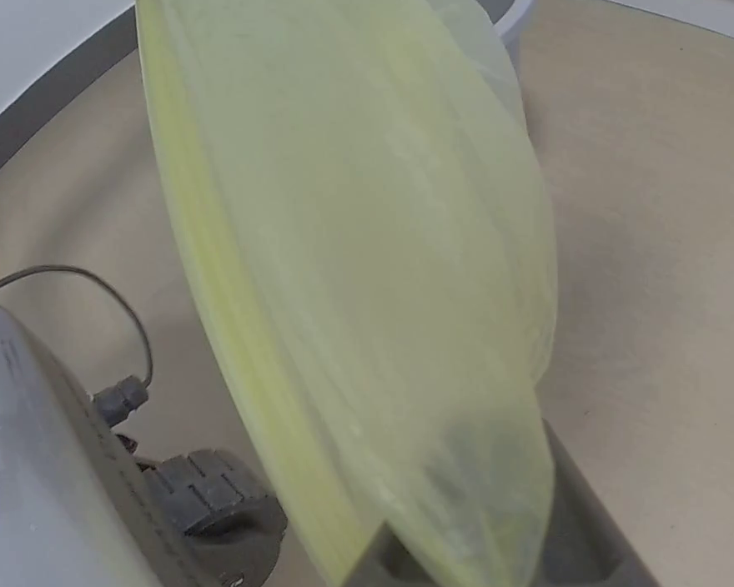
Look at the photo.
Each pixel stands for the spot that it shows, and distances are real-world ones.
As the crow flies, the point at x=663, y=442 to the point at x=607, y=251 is 17 centimeters.
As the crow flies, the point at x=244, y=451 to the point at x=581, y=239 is 36 centimeters.
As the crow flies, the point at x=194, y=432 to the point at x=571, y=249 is 40 centimeters.
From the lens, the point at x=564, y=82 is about 46 centimeters away.
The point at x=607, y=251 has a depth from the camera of 35 centimeters.
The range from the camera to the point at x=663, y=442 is 27 centimeters.
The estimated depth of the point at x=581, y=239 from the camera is 37 centimeters.
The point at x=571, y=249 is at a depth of 37 centimeters.
